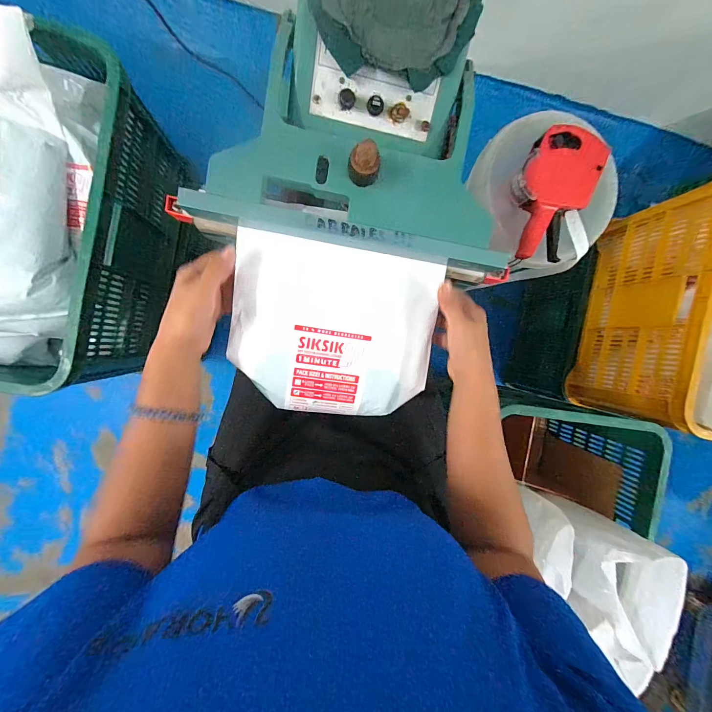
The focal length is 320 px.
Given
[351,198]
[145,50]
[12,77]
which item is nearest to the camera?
[351,198]

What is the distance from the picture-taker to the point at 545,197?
0.567m

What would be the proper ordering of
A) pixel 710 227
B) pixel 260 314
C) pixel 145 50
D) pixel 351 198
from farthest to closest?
pixel 145 50 > pixel 710 227 > pixel 260 314 > pixel 351 198

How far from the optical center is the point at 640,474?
617 mm

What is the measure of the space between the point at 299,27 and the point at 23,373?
2.106ft

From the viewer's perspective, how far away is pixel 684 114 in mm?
1007

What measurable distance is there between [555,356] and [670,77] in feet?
3.109

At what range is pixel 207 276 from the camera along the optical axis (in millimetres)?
332

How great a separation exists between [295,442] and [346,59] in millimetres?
431

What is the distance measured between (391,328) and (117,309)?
483 millimetres

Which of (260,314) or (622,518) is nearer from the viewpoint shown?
(260,314)

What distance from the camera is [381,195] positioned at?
0.345 meters

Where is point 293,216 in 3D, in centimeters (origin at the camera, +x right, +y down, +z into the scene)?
(-6.6, -14.7, 33.8)

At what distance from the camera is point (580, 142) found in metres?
0.539

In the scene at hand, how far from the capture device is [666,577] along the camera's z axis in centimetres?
52.3

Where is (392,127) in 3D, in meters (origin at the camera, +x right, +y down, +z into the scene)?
(0.040, -0.251, 0.353)

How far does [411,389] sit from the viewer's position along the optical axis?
16.68 inches

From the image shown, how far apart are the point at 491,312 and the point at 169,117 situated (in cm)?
120.0

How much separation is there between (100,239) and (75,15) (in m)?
0.841

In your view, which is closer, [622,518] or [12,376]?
[12,376]

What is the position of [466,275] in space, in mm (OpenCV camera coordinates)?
(142, -103, 413)

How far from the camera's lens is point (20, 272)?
45.6 centimetres

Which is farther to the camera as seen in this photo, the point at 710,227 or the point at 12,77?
the point at 710,227
